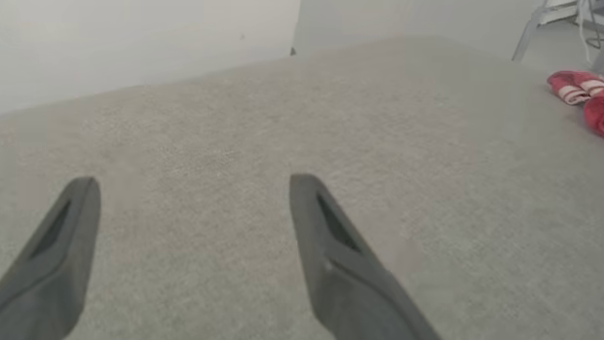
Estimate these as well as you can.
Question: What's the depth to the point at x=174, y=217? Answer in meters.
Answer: Roughly 0.242 meters

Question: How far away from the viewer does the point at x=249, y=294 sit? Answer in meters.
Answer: Roughly 0.215 meters

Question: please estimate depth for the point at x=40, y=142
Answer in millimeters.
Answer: Roughly 277 millimeters

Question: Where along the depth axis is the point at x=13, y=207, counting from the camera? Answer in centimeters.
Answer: Roughly 22.7 centimeters

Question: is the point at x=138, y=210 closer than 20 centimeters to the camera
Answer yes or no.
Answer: No

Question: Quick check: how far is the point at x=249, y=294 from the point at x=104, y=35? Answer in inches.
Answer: Roughly 15.8 inches

